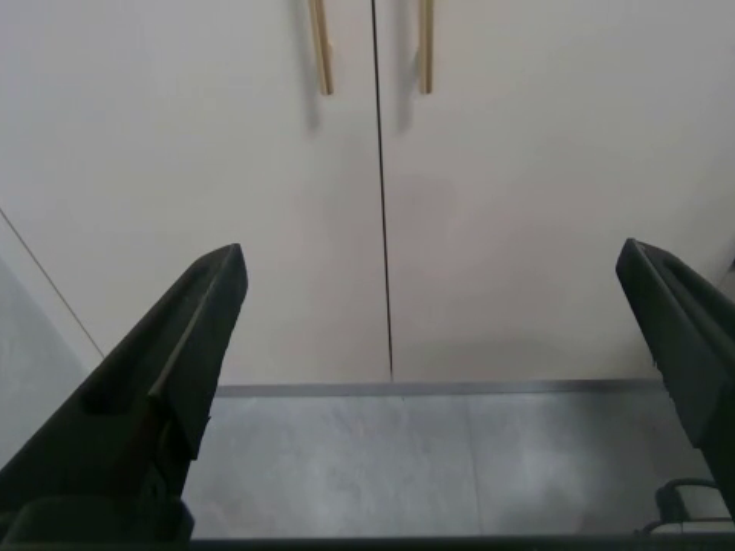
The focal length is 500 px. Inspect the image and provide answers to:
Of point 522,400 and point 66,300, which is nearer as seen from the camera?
point 66,300

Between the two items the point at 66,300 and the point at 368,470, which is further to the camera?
the point at 368,470

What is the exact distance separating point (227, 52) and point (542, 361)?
0.572 meters

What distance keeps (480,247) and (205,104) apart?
323 millimetres

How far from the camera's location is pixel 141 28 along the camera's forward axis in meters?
0.424

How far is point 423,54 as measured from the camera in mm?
409

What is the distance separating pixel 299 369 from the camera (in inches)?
29.63

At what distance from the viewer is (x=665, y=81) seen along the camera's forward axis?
43.5 cm

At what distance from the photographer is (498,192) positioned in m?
0.525

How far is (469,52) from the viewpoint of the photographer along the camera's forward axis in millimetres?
425

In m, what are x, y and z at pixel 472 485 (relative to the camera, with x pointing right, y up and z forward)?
(0.166, -0.333, 0.779)

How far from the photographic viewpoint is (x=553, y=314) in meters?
0.654

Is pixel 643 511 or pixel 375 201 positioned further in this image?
pixel 643 511

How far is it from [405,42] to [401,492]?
0.643m

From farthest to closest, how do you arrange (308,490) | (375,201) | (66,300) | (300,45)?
(308,490), (66,300), (375,201), (300,45)

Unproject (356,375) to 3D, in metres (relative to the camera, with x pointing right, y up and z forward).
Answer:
(-0.016, -0.152, 0.762)

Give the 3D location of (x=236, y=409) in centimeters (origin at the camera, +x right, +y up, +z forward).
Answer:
(-22.7, -23.4, 88.9)

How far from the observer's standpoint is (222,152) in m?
0.503

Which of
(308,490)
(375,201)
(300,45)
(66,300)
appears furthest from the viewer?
(308,490)

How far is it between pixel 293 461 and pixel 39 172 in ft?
1.790

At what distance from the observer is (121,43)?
1.420 ft

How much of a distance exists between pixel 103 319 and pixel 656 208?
692 millimetres

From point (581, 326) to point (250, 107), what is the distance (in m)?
0.499
